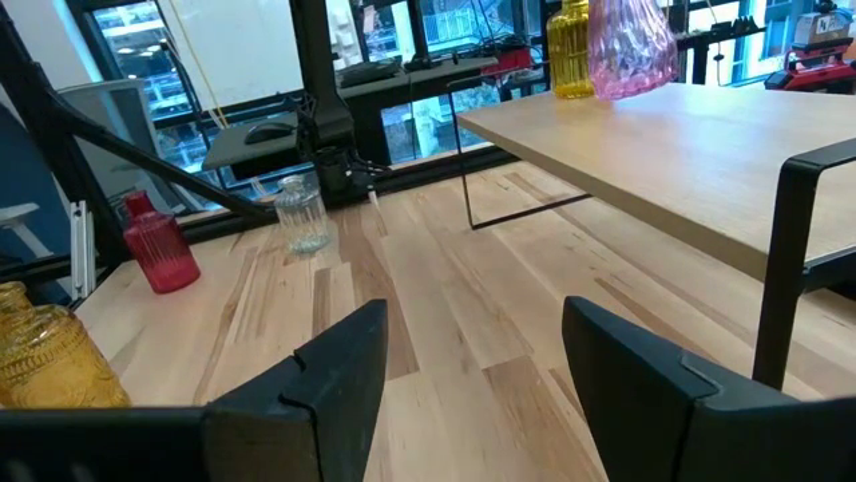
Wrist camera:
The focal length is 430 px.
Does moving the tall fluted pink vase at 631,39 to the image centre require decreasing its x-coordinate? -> yes
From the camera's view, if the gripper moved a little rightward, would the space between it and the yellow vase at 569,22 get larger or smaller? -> smaller
